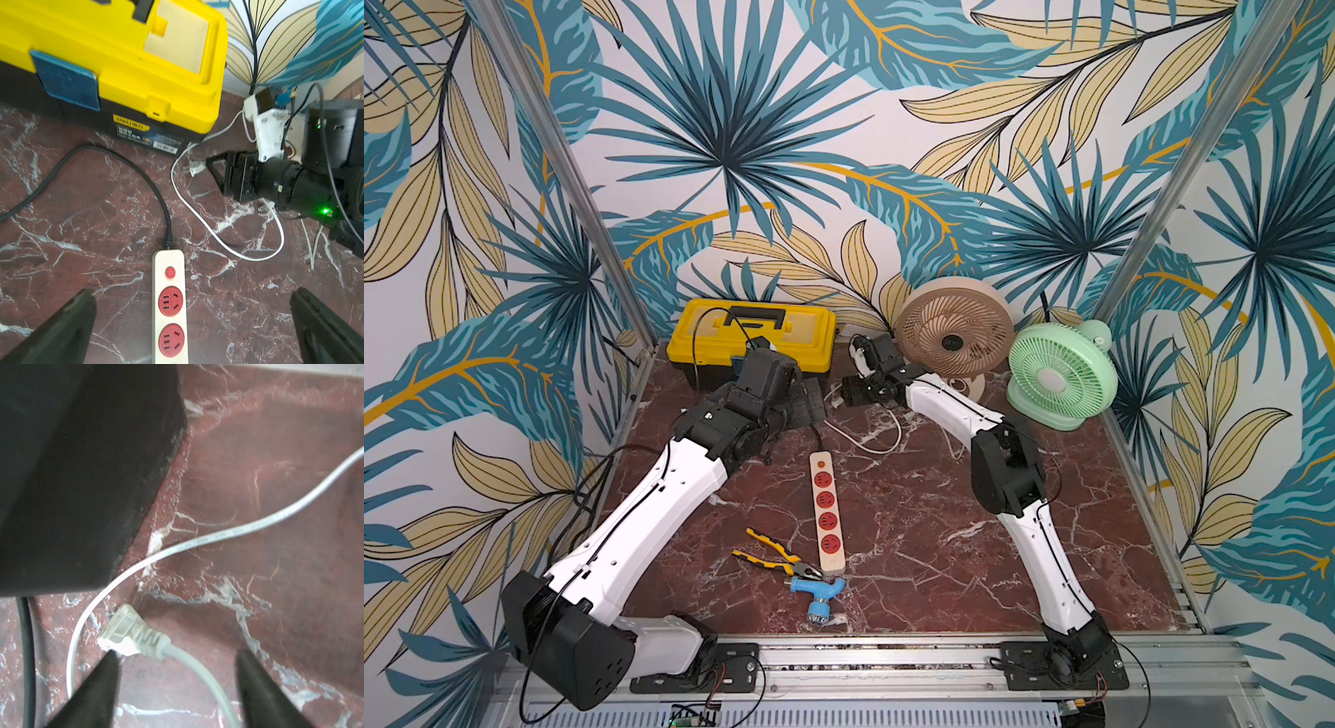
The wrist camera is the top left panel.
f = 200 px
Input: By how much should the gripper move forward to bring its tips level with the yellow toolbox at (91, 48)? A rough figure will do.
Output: 177 millimeters
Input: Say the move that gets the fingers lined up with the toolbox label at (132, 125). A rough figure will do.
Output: left by 92 millimeters, up by 19 millimeters
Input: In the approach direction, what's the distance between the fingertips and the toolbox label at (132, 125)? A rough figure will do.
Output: 252 millimeters
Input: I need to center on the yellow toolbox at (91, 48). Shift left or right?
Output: left
